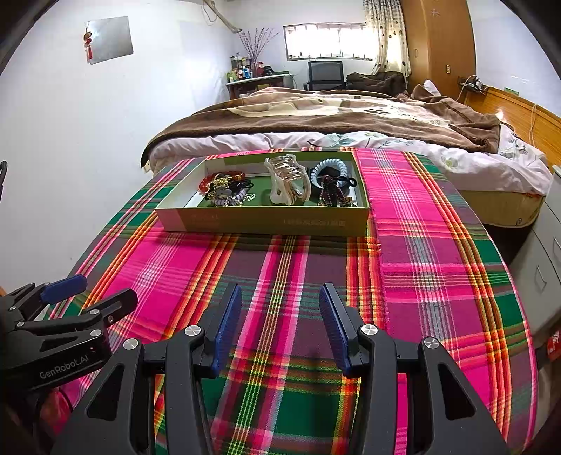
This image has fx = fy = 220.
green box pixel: (x=267, y=219)
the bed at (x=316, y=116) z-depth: 809 mm
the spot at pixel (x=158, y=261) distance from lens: 216 mm
